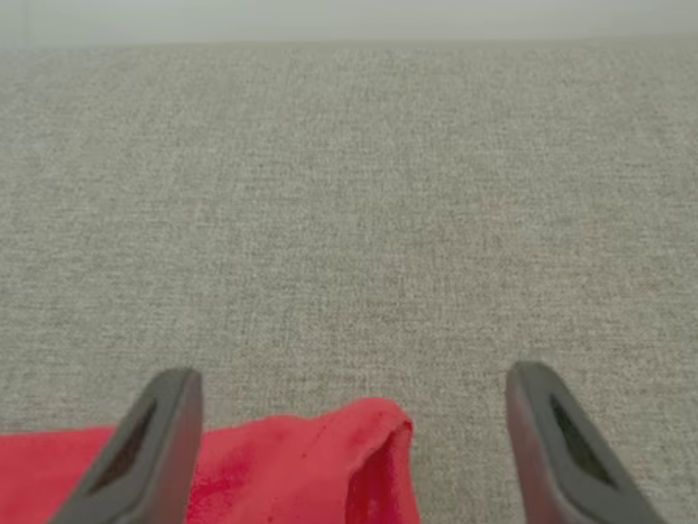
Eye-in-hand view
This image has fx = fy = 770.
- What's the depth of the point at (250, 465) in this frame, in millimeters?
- Depth: 152 mm.
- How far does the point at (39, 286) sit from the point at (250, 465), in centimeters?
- approx 8 cm
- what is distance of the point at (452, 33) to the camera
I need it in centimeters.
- It's 43 cm away.
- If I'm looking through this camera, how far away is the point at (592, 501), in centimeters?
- 8 cm from the camera.
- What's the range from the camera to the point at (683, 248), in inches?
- The point at (683, 248) sits about 8 in away.
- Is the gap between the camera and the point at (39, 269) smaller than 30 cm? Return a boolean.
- true
